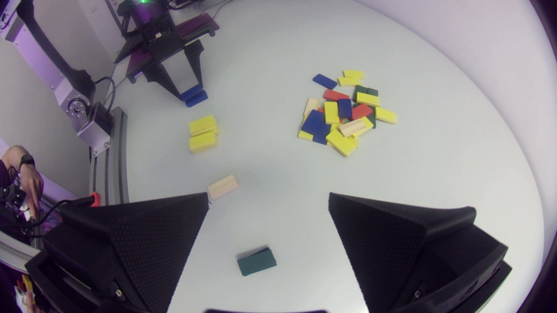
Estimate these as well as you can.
depth of the spot at [294, 47]
Measure in cm.
About 42.3 cm
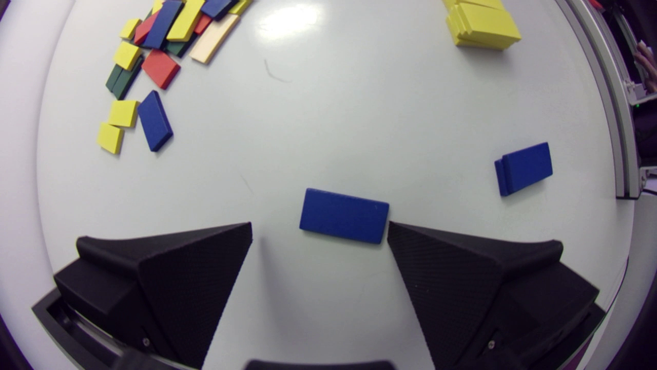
depth of the spot at [390, 312]
Measure in cm.
About 11.2 cm
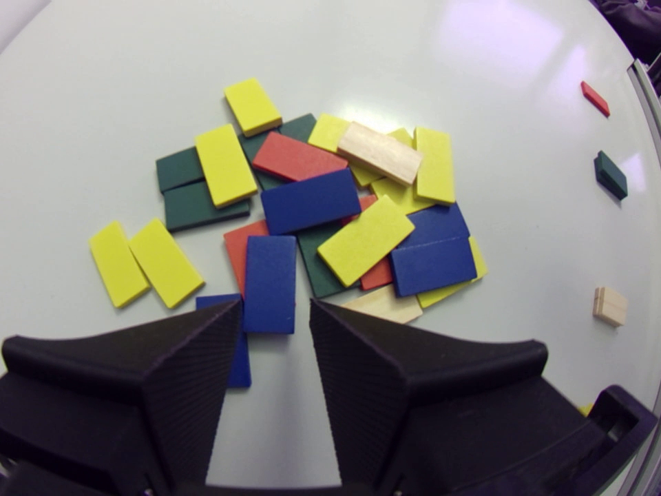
depth of the spot at [441, 417]
Measure in cm.
About 4.8 cm
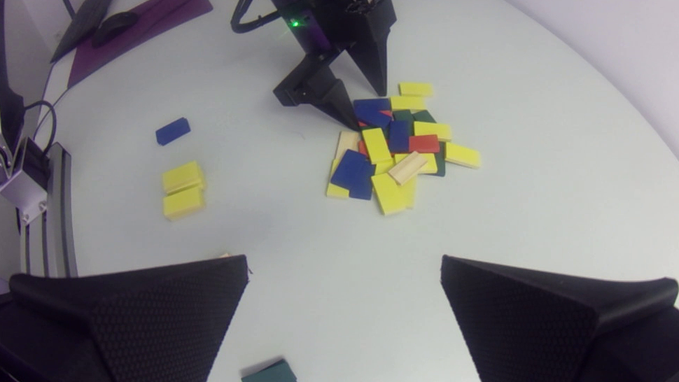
depth of the spot at [596, 276]
Measure in cm.
About 25.4 cm
